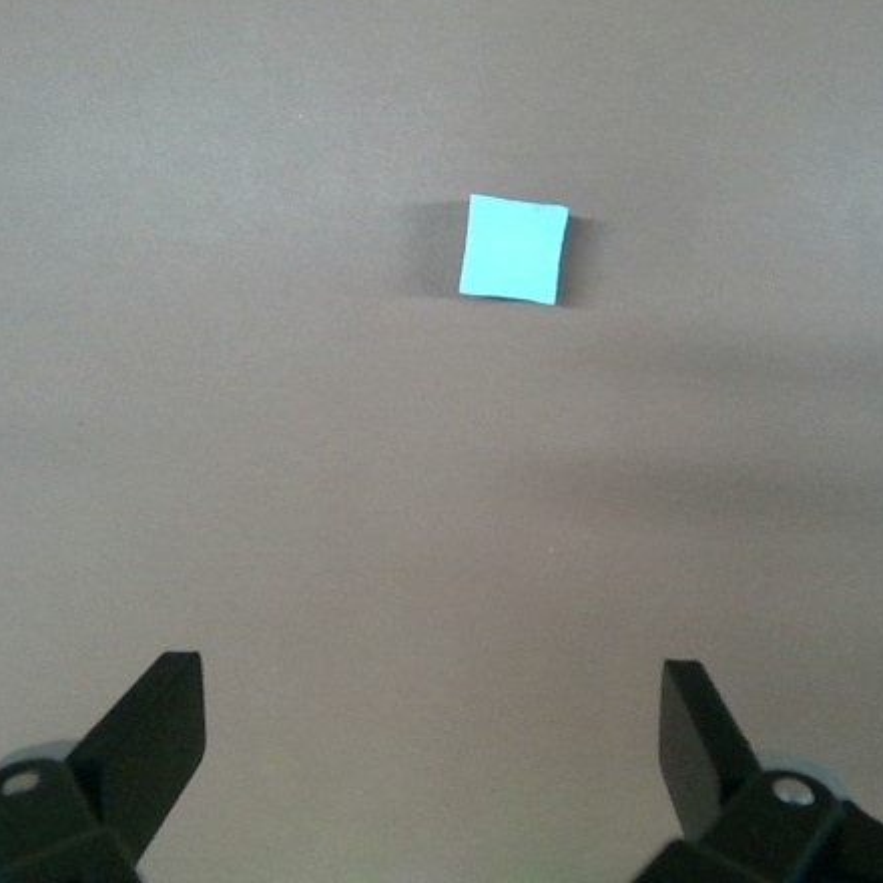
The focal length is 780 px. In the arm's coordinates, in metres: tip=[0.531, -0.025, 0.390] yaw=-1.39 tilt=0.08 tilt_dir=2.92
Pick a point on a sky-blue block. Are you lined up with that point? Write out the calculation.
Sky-blue block: at (512, 235)
Spot straight below the gripper: (485, 409)
Offset right in the picture ~ 0.020 m
Offset up in the picture ~ 0.115 m
Picture right, in the arm's axes = (cos(yaw), sin(yaw)) = (cos(-1.39), sin(-1.39)) = (0.180, -0.984)
Picture up, in the arm's axes = (-sin(yaw), cos(yaw)) = (0.984, 0.180)
Move = offset right * picture right + offset up * picture up = 0.020 * (0.180, -0.984) + 0.115 * (0.984, 0.180) = (0.117, 0.001) m
Target = tip + move = (0.531, -0.025) + (0.117, 0.001) = (0.648, -0.024) m
Length of the move = sqrt(0.117**2 + 0.001**2) = 0.117 m
Lined up (within 0.02 m)? 0.117 >= 0.02, so no
